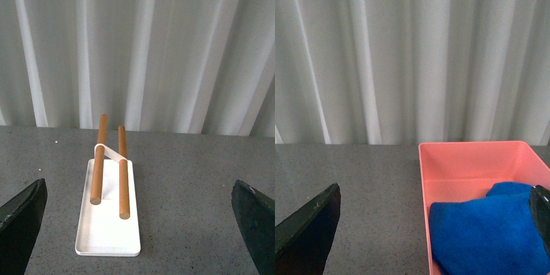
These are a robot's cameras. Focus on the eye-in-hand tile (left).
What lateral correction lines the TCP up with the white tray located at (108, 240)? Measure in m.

Close to 0.023 metres left.

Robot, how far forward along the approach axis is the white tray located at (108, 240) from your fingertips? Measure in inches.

About 6.7 inches along the axis.

